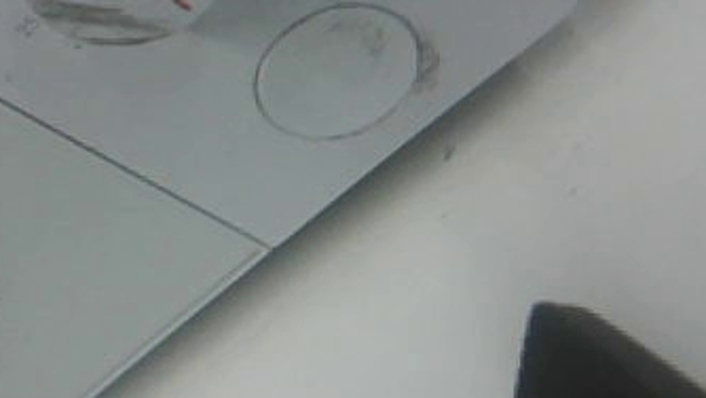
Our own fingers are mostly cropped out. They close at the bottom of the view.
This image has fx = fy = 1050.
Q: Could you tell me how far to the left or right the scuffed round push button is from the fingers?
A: right by 1.2 in
